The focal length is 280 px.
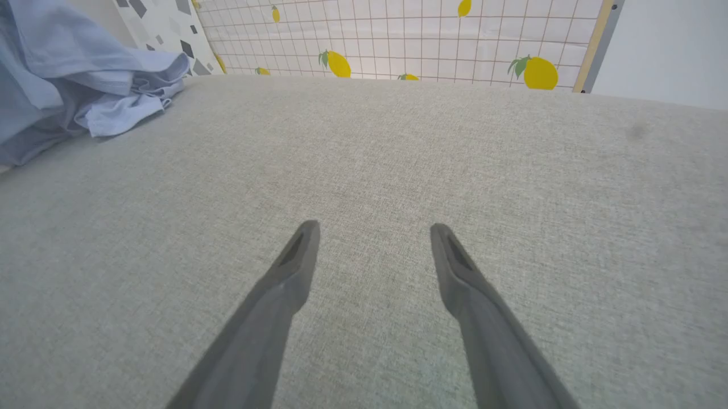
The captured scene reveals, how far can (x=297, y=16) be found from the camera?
862mm

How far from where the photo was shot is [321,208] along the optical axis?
183 millimetres

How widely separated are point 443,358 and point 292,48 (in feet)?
3.462

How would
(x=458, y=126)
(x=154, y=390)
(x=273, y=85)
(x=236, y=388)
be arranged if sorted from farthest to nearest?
(x=273, y=85) > (x=458, y=126) > (x=154, y=390) > (x=236, y=388)

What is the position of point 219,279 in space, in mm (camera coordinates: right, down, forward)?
(-82, 43, 156)

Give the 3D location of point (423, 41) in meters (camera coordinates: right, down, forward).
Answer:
(0.158, -0.437, 0.756)

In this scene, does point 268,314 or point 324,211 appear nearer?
point 268,314

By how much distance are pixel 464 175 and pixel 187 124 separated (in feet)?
0.979

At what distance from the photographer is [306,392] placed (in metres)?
0.111

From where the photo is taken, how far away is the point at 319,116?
0.278 meters

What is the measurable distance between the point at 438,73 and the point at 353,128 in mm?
655

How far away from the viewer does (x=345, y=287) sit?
0.141 m

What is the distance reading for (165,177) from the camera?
23.6 cm

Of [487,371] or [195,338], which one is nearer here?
[487,371]

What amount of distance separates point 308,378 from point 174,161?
0.232 meters

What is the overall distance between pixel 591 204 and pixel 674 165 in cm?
8.3

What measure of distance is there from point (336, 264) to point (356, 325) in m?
0.035

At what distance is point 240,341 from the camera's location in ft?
0.212

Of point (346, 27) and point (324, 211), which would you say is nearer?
point (324, 211)

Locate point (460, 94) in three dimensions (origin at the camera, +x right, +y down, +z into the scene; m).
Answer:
(0.099, -0.112, 0.289)

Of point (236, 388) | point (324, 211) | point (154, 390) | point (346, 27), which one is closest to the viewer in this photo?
point (236, 388)

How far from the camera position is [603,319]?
115 millimetres

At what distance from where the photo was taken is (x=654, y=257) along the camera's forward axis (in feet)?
0.435
